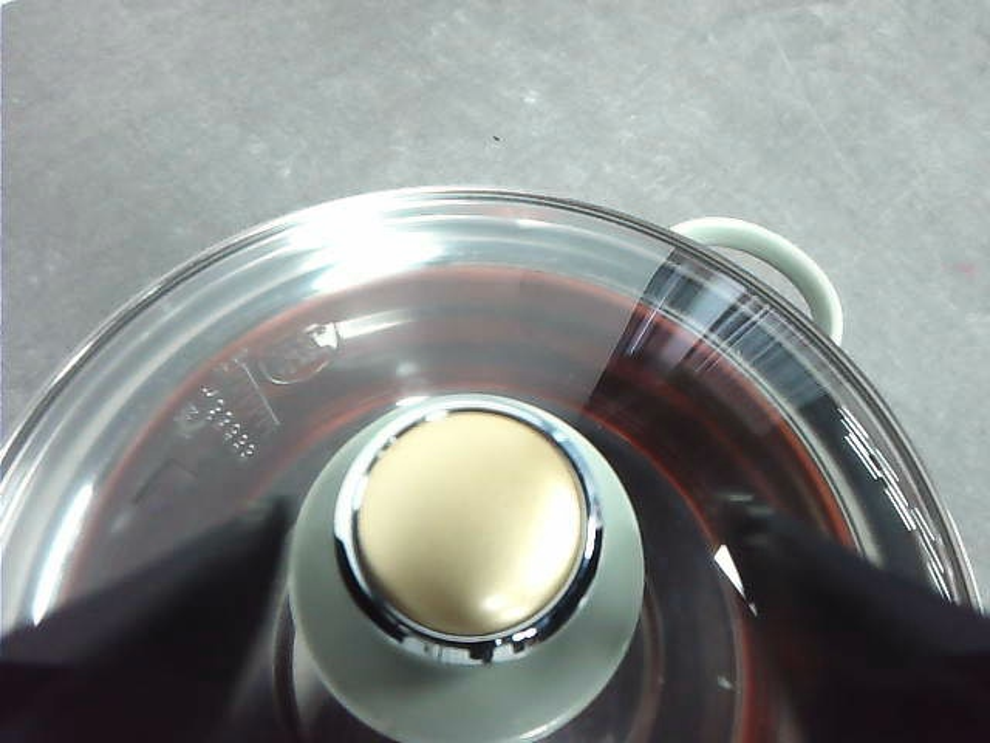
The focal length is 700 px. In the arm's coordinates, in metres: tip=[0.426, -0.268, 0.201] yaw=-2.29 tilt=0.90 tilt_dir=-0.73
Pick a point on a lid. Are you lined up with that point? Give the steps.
Lid: pixel (534, 313)
Where the gripper would land if it went straight down: (505, 514)
Error right in the image ≈ 0.011 m
Error up in the image ≈ 0.091 m
Image right, in the arm's axes = (cos(yaw), sin(yaw)) = (cos(-2.29), sin(-2.29)) = (-0.659, -0.752)
Image up, in the arm's axes = (-sin(yaw), cos(yaw)) = (0.752, -0.659)
Move = error right * image right + error up * image up = 0.011 * (-0.659, -0.752) + 0.091 * (0.752, -0.659) = (0.061, -0.068) m
Goal = tip + move = (0.426, -0.268) + (0.061, -0.068) = (0.487, -0.336) m
Distance to move = sqrt(0.061^2 + (-0.068)^2) = 0.091 m
Lined up (within 0.02 m)? 0.091 >= 0.02, so no
